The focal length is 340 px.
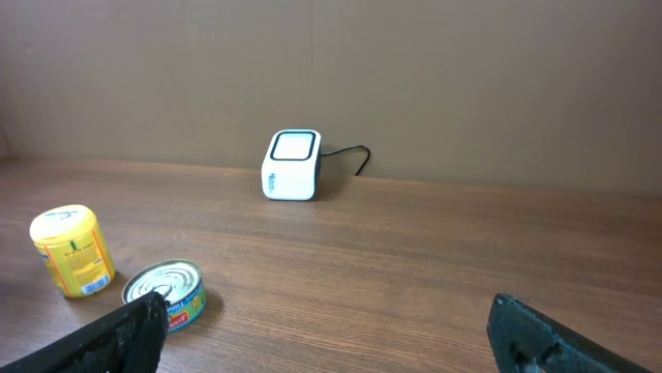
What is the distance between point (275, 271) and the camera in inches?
15.55

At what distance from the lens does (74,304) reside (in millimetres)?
360

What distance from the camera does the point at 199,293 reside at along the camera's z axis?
1.096ft

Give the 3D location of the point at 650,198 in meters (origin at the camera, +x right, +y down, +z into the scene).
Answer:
(0.507, 0.021, 0.523)

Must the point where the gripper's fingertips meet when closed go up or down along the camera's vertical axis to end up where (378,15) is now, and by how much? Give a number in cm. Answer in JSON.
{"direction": "up", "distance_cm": 30.9}

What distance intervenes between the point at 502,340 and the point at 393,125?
546mm

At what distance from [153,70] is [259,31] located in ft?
0.823

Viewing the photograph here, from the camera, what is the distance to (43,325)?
33.3cm

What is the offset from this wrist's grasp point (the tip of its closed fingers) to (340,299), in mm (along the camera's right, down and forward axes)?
(14, 85, 255)

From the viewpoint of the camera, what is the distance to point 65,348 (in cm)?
6.2

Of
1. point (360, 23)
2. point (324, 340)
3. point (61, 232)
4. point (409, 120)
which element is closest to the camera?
point (324, 340)

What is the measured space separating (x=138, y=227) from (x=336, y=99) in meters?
0.389

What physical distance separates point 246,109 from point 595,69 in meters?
0.586

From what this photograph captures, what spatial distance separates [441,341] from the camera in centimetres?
29.9

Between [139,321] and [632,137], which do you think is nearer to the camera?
[139,321]

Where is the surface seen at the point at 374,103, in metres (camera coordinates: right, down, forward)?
(0.084, -0.146, 0.598)

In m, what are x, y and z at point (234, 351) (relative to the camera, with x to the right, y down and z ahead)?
(-0.083, 0.148, 0.296)

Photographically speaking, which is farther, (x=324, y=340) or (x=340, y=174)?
(x=340, y=174)

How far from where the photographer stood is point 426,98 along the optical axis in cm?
57.4

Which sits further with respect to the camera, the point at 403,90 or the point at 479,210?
the point at 403,90

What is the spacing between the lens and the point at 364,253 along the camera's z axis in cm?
42.3

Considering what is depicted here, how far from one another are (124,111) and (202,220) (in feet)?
1.329

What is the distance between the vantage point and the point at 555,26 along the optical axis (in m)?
0.487

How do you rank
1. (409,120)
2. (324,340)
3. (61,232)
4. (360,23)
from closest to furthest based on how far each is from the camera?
(324,340) < (61,232) < (360,23) < (409,120)

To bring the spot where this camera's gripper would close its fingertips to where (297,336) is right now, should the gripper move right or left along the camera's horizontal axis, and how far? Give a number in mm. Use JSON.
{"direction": "left", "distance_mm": 28}

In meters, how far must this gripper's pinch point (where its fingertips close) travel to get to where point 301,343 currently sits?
0.235

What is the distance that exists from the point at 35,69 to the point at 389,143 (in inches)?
31.62
